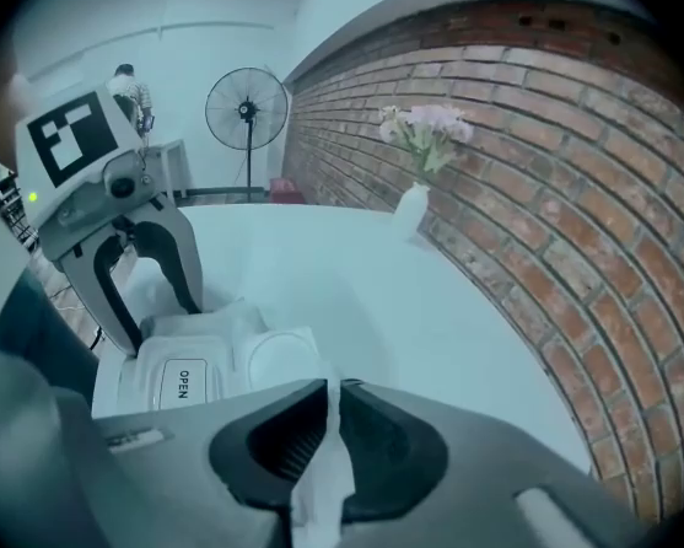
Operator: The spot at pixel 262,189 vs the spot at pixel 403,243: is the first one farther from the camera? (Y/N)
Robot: Y
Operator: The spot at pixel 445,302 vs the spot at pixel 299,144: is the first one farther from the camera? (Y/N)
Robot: N
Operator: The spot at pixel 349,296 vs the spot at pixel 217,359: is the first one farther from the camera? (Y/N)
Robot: Y
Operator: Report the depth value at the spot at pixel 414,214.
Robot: about 388 millimeters
